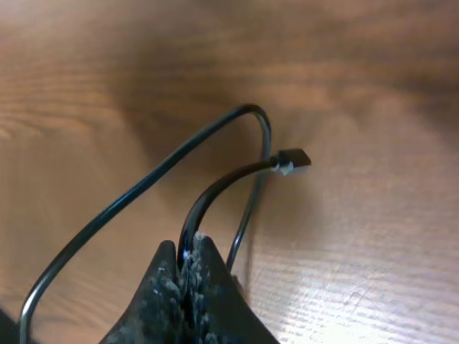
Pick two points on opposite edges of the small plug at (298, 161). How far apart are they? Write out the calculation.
Physical span ≈ 2.0 cm
Edges: (278, 163), (310, 160)
Apparent span = √((310 − 278)² + (163 − 160)²) = 32 px
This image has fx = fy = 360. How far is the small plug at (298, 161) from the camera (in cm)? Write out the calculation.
Distance = focal length × physical span ÷ apparent span = 360 × 2.0 ÷ 32 = 22.5 cm
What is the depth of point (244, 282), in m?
0.237
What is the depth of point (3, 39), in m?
0.507
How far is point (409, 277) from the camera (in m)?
0.183
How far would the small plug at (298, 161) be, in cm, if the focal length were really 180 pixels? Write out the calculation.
Distance = focal length × physical span ÷ apparent span = 180 × 2.0 ÷ 32 = 11.2 cm
